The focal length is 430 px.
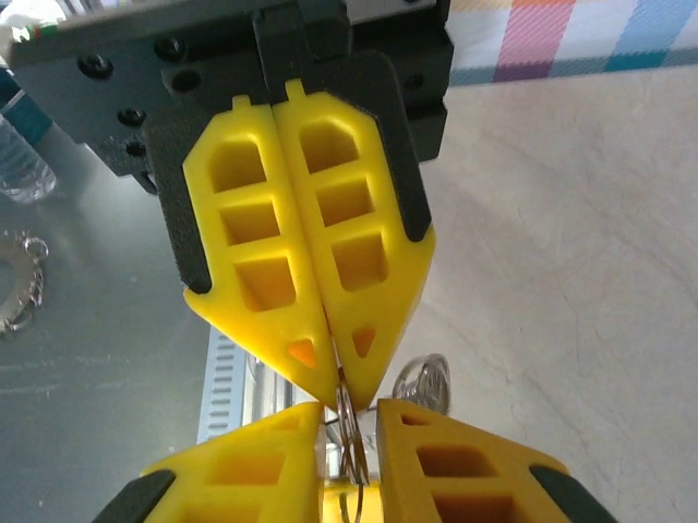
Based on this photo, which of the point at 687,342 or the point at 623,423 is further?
the point at 687,342

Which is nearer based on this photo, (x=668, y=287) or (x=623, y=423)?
(x=623, y=423)

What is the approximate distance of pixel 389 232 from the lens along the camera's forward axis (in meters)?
0.084

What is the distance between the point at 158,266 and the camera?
48.7 cm

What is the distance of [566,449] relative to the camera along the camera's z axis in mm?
361

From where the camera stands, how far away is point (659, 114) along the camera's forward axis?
1.831ft

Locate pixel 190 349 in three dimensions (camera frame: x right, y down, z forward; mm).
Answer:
(-155, 87, 432)

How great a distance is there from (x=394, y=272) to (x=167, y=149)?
5.1 centimetres

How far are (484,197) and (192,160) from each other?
0.470 m

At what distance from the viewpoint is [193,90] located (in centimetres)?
9.2

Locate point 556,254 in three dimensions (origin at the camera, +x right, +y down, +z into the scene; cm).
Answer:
(22.9, -0.9, 45.9)

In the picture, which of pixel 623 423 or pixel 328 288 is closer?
pixel 328 288

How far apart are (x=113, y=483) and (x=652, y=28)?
0.876 metres

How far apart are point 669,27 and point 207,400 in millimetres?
795

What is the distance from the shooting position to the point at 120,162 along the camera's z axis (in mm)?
114

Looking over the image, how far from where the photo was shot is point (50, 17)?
0.713 meters

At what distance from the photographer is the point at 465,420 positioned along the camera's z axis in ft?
1.245
